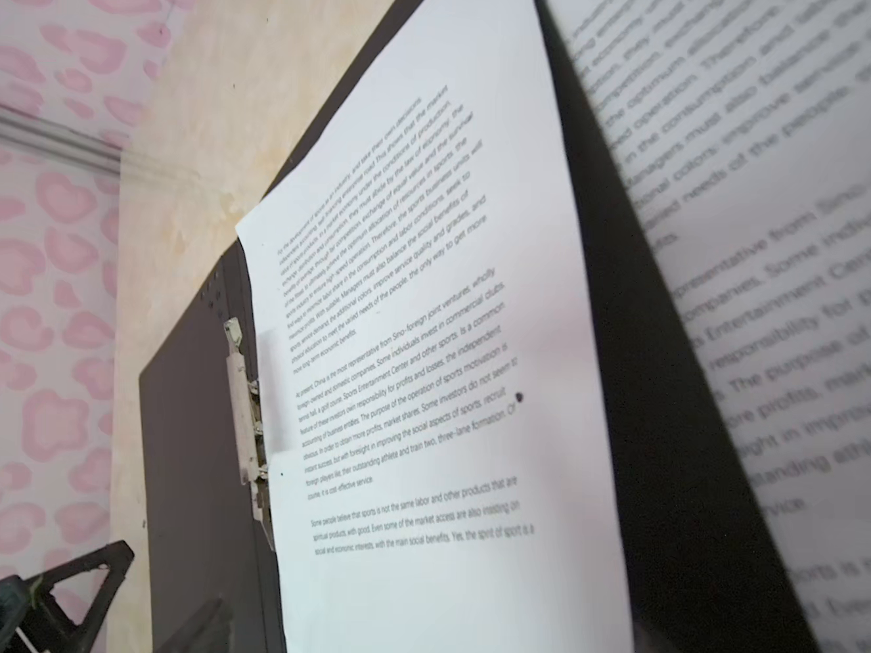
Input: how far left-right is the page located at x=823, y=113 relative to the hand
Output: 0.090 meters to the right.
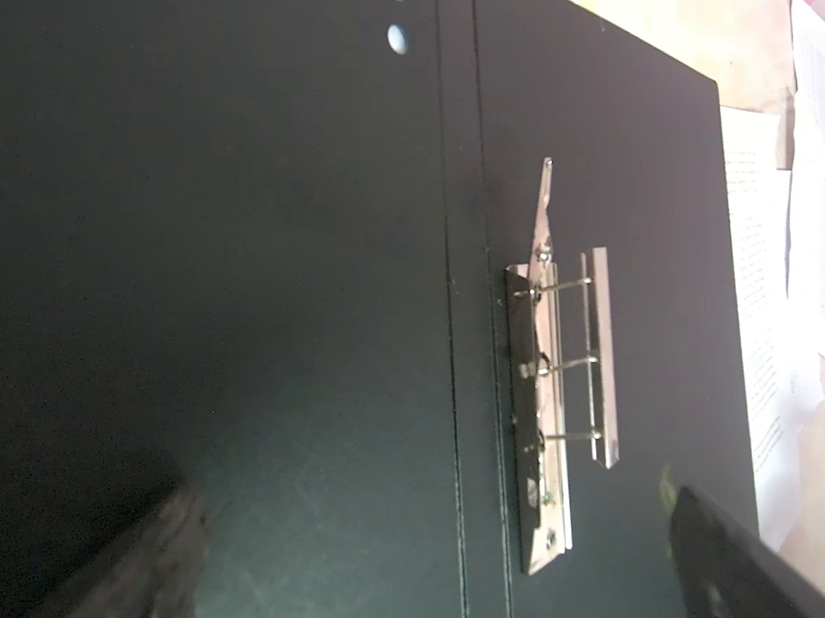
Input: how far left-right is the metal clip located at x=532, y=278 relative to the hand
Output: 0.036 meters to the right.
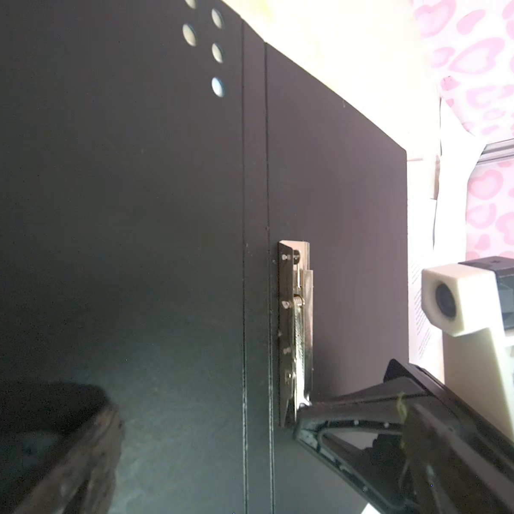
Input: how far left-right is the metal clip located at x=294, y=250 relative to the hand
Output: 0.022 meters to the right.
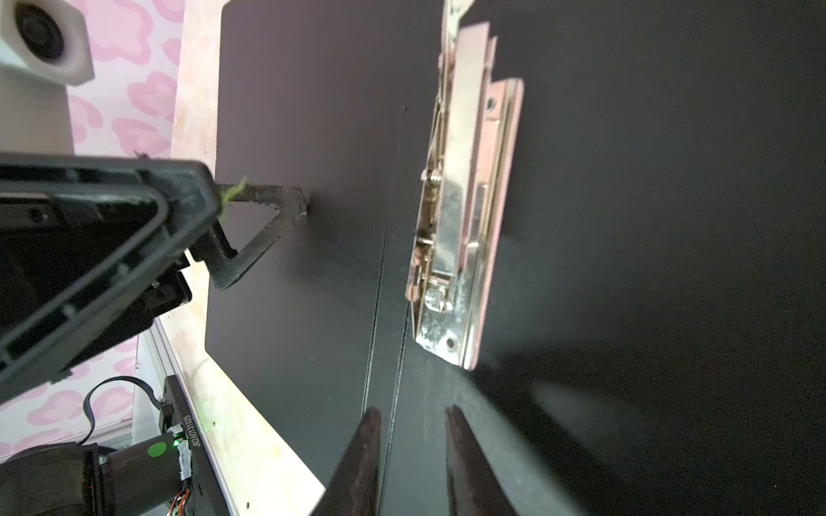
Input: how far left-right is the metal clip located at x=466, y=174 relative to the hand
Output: 0.020 meters to the right.
